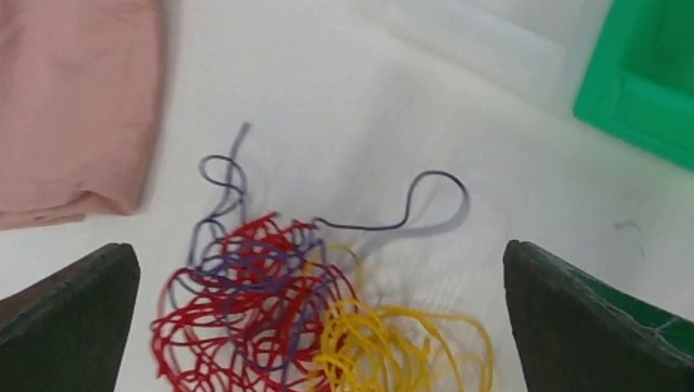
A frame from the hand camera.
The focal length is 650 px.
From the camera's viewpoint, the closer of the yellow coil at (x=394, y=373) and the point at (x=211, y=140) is the yellow coil at (x=394, y=373).
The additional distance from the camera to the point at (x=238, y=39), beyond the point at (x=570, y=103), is 11.4 cm.
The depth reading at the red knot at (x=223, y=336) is 34.7 cm.
